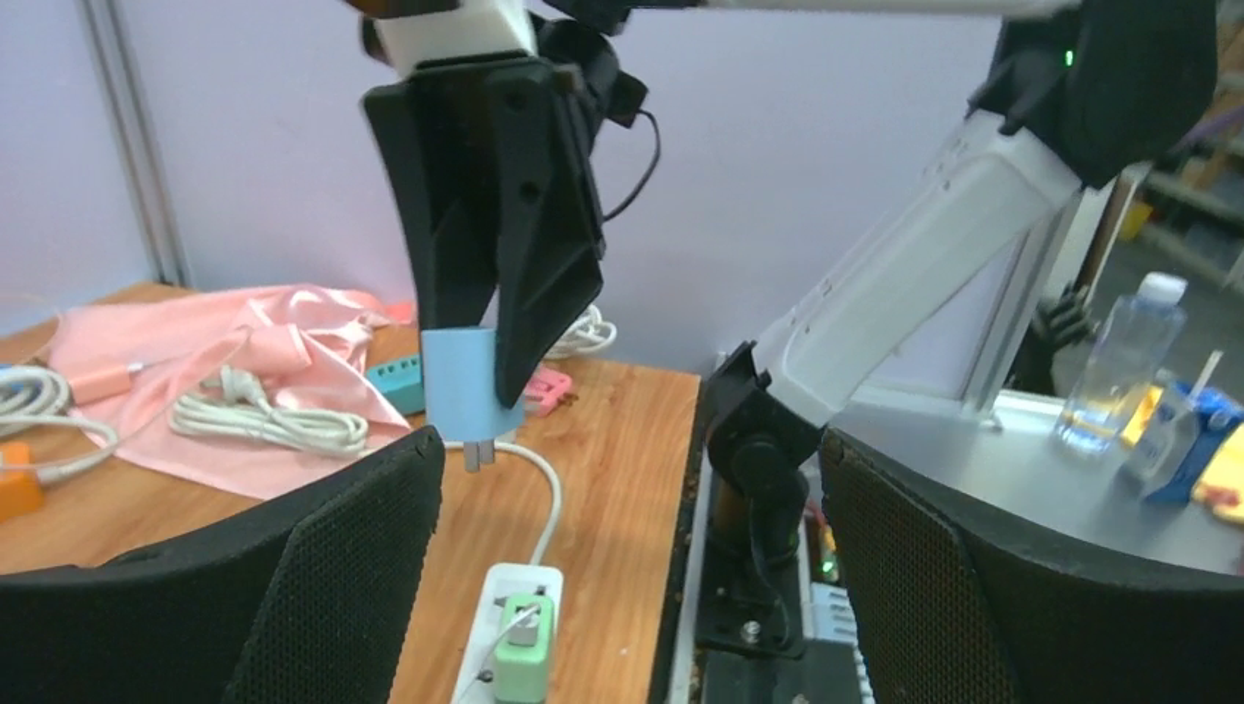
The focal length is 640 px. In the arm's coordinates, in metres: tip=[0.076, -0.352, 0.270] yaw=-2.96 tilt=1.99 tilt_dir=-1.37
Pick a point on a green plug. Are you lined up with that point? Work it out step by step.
Green plug: at (524, 651)
Where the gripper would land if it went straight down: below the picture
Error right in the picture ≈ -0.040 m
Error up in the picture ≈ 0.085 m
Picture right, in the arm's axes = (cos(yaw), sin(yaw)) = (cos(-2.96), sin(-2.96)) = (-0.984, -0.181)
Picture up, in the arm's axes = (-sin(yaw), cos(yaw)) = (0.181, -0.984)
Move = error right × picture right + error up × picture up = -0.040 × (-0.984, -0.181) + 0.085 × (0.181, -0.984) = (0.055, -0.076) m
Goal = tip + move = (0.076, -0.352) + (0.055, -0.076) = (0.131, -0.428) m
Distance to move = √(0.055² + (-0.076)²) = 0.094 m
Lined up (within 0.02 m)? 0.094 ≥ 0.02, so no
